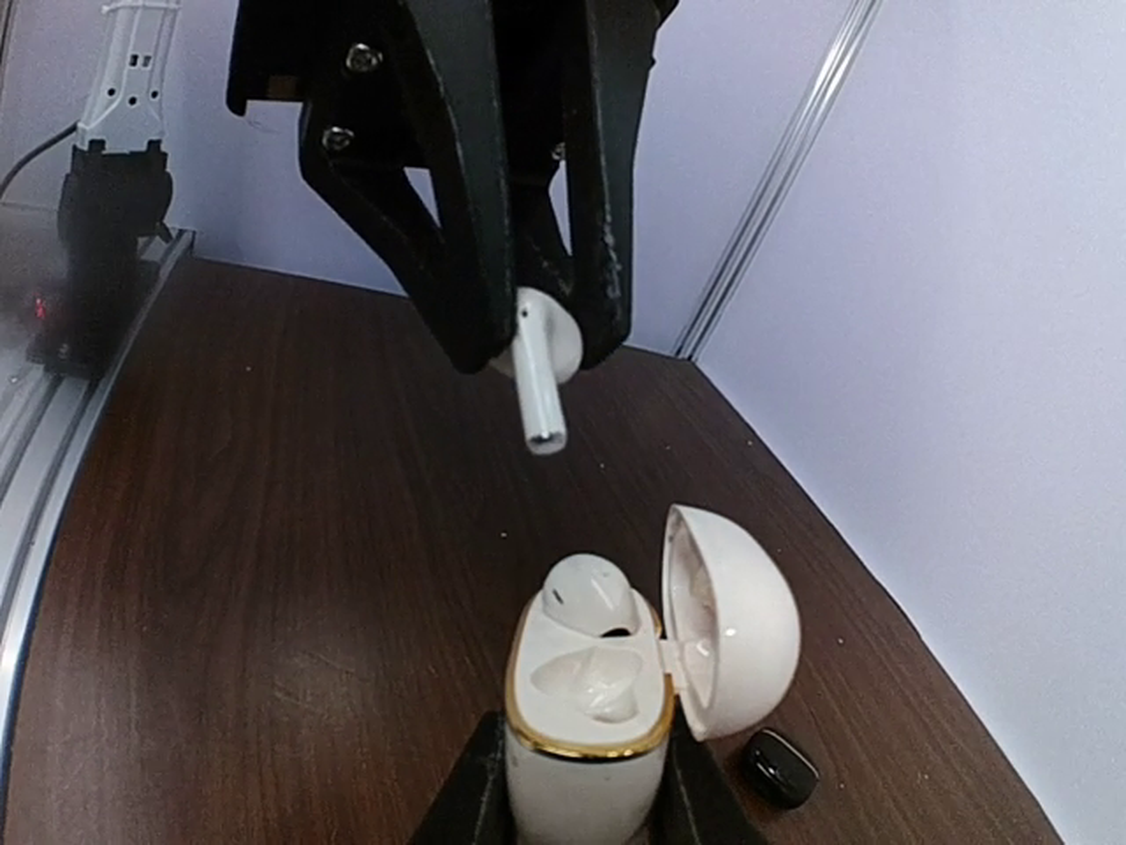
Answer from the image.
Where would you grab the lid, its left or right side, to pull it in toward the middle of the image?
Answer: Left
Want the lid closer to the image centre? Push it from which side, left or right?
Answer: Right
